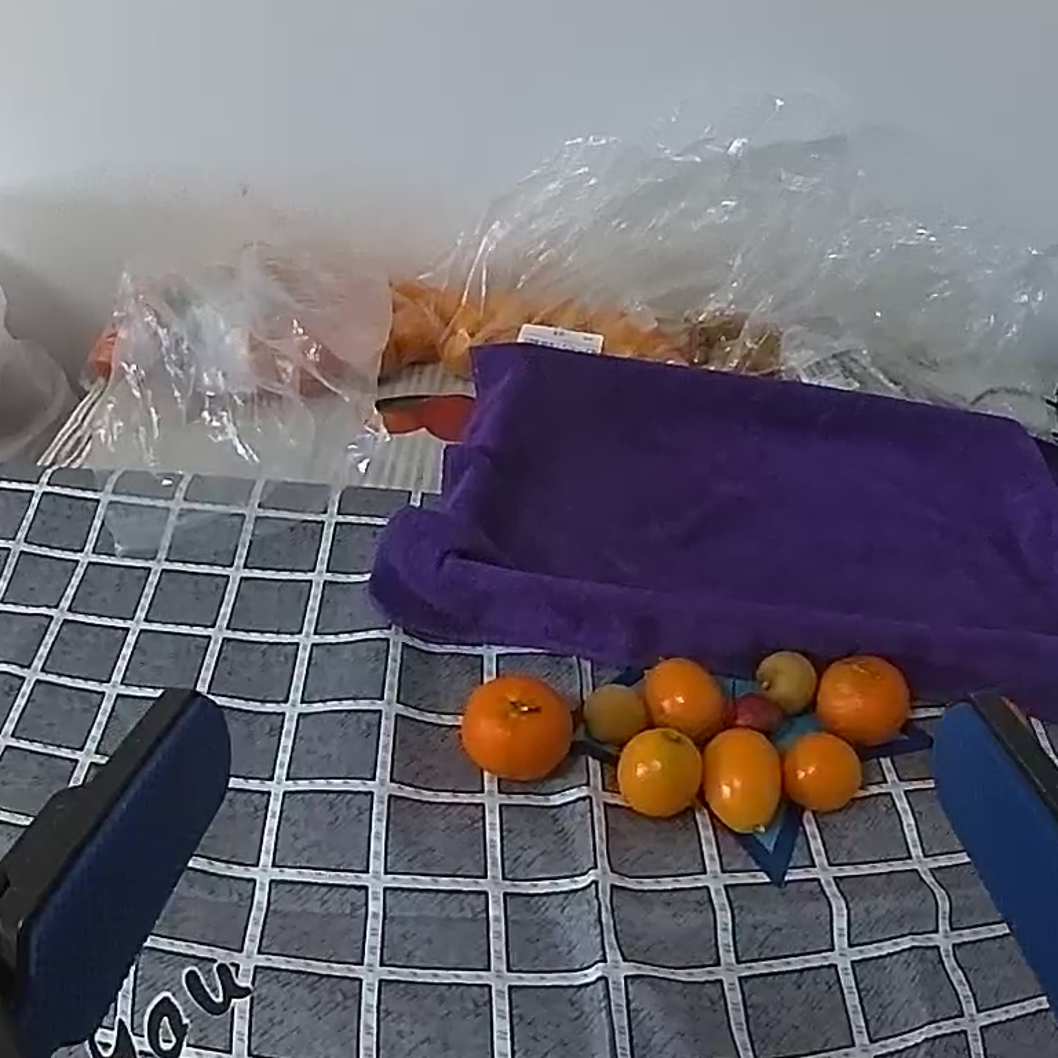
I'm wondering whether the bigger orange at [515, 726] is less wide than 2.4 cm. no
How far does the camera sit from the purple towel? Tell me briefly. The camera is separated from the purple towel by 45.2 cm.
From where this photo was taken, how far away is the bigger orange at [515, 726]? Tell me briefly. From the viewpoint of this photo, the bigger orange at [515, 726] is 30.1 cm away.
